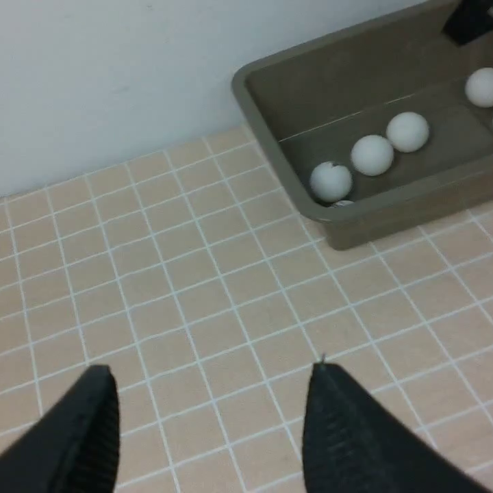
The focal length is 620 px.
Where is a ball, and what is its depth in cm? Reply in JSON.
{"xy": [407, 127], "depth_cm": 59.6}
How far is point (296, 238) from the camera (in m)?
0.589
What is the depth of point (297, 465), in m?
0.460
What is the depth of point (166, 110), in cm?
67.2
